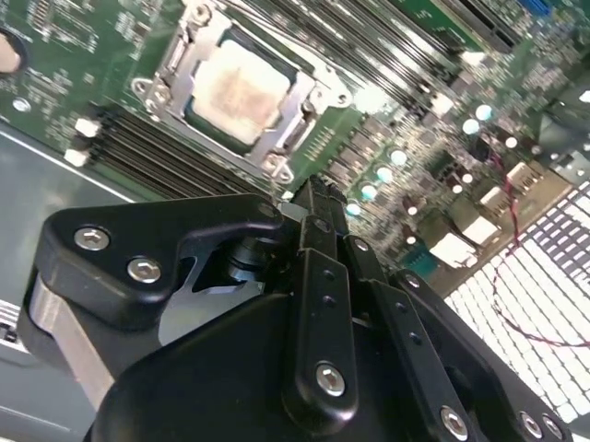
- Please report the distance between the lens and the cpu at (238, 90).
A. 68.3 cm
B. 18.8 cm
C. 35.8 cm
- B
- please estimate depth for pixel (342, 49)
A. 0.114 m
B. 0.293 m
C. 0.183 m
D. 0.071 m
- C
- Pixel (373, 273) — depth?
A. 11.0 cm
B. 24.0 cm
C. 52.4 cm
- A
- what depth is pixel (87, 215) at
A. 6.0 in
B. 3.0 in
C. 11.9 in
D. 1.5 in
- B
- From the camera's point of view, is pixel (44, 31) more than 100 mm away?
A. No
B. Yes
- B
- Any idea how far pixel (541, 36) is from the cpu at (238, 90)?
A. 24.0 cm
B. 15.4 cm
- B
